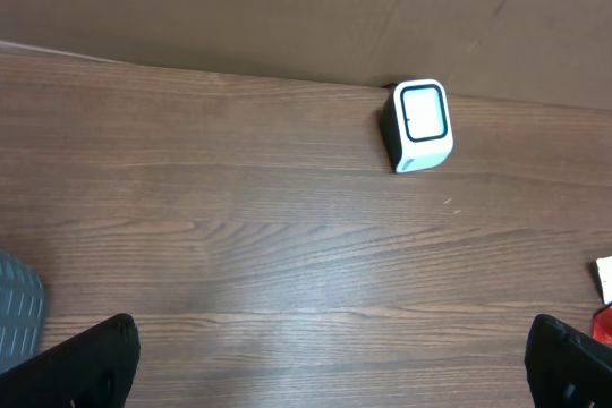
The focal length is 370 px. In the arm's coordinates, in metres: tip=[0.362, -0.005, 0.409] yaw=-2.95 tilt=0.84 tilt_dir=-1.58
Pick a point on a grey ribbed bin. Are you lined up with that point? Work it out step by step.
Grey ribbed bin: at (3, 295)
Where the gripper would land, going straight down: (254, 341)
Error right in the image ≈ -0.240 m
Error up in the image ≈ 0.036 m
Image right, in the arm's axes = (cos(yaw), sin(yaw)) = (cos(-2.95), sin(-2.95)) = (-0.982, -0.190)
Image up, in the arm's axes = (-sin(yaw), cos(yaw)) = (0.190, -0.982)
Move = error right × image right + error up × image up = -0.240 × (-0.982, -0.190) + 0.036 × (0.190, -0.982) = (0.243, 0.010) m
Goal = tip + move = (0.362, -0.005) + (0.243, 0.010) = (0.605, 0.005) m
Length of the move = √(0.243² + 0.010²) = 0.243 m
Lined up (within 0.02 m)? 0.243 ≥ 0.02, so no
